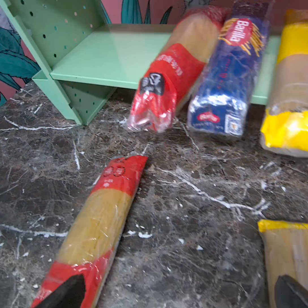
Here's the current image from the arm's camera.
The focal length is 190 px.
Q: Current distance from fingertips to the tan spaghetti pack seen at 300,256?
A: 20.8 centimetres
